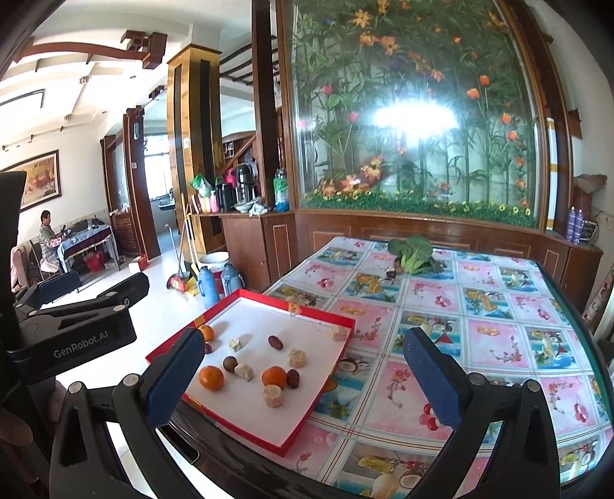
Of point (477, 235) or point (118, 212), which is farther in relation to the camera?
point (118, 212)

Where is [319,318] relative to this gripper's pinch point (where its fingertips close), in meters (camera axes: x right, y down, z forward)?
(0.026, 0.069, 0.287)

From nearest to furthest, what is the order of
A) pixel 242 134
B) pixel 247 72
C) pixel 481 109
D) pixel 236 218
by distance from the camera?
pixel 481 109 → pixel 236 218 → pixel 247 72 → pixel 242 134

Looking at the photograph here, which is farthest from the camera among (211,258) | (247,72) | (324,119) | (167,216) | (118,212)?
(167,216)

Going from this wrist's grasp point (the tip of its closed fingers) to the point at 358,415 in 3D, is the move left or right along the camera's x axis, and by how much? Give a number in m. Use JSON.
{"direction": "right", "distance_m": 0.066}

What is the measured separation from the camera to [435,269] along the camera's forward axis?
54.3 centimetres

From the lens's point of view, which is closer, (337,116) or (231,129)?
(337,116)

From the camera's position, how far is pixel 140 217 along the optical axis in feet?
9.466

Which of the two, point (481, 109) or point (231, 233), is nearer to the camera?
point (481, 109)

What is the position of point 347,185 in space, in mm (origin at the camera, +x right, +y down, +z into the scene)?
(279, -480, 1462)

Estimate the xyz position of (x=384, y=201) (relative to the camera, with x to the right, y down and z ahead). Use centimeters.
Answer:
(51.2, -37.0, 141.7)

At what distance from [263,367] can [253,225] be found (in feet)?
4.624

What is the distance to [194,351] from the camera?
94 mm

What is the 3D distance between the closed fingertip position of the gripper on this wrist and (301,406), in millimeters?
195

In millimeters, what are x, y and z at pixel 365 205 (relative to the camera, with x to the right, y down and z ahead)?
(394, -349, 1462)

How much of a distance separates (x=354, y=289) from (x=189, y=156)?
1.973 m

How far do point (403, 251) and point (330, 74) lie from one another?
138.0cm

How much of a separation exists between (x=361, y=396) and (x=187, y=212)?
2169 millimetres

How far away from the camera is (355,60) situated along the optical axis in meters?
1.113

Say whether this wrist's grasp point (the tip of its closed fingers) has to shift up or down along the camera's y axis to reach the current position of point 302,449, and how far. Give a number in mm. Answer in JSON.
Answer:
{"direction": "down", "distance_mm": 174}

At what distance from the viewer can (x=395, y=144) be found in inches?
49.32

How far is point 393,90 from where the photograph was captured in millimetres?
1110

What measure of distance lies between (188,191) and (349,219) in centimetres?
146.7

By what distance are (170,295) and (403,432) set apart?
2.335 meters

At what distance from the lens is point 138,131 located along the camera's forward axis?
8.170 feet

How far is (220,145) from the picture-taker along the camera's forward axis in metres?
2.047

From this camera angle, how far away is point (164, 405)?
0.064 metres
